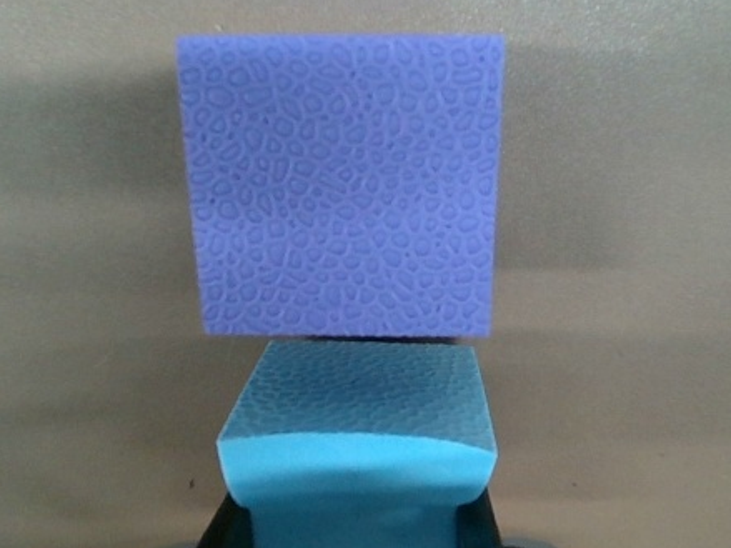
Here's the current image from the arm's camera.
The purple block @ [338, 182] and the blue block @ [355, 415] are 4.8cm apart.
As far as I can tell, the blue block @ [355, 415] is 13.3cm from the camera.
The purple block @ [338, 182] is at a depth of 11.9cm.
Taking depth into account, the point at [615, 39] and the point at [5, 10] are 16.1cm apart.
As the crow flies, the point at [180, 528] to the point at [685, 333] is 18.2cm.
The vector from the point at [711, 200] to the point at [551, 523] has a length of 12.0cm.
